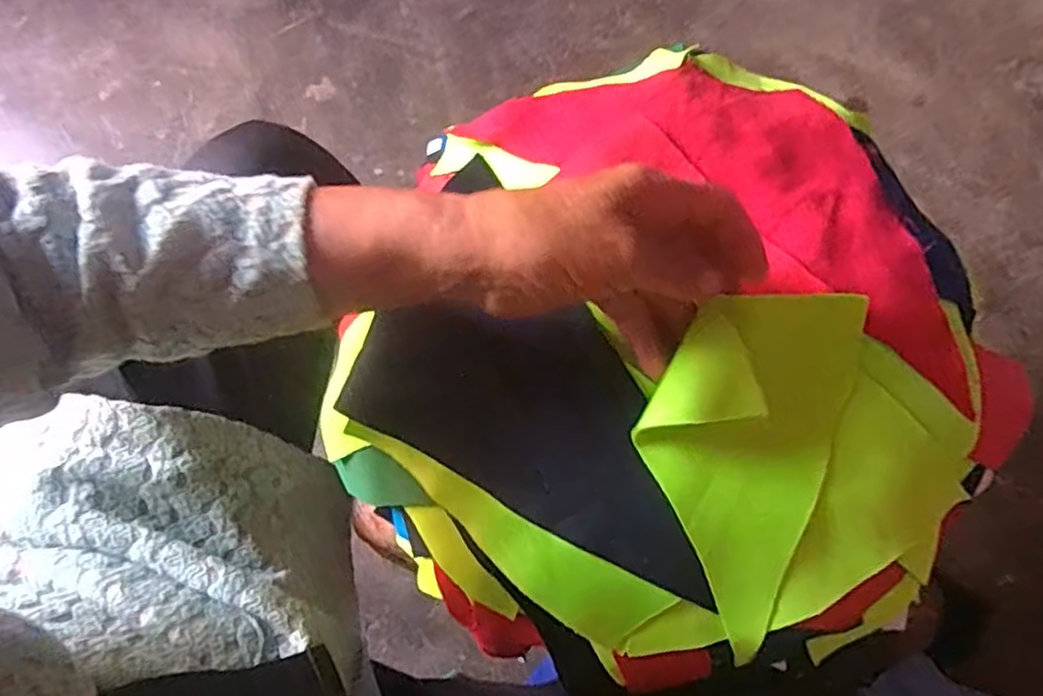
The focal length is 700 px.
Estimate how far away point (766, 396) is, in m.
0.318
